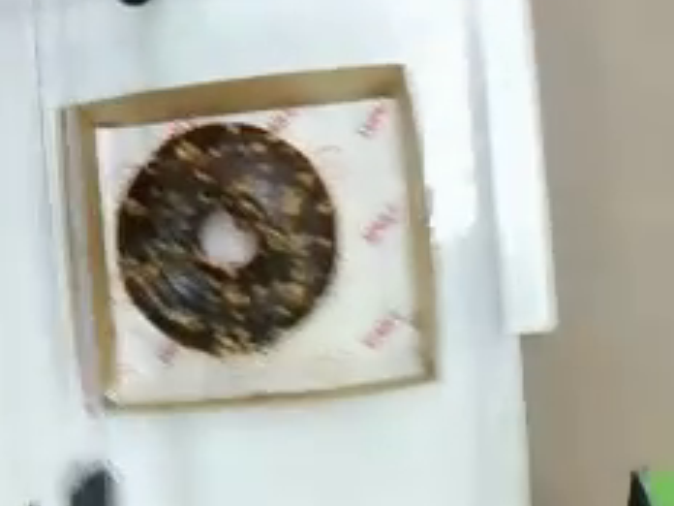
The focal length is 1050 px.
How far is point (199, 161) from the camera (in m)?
0.42
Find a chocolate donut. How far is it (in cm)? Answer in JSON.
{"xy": [233, 167], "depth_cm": 42.0}
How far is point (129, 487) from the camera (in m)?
0.45
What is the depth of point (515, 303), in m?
0.41
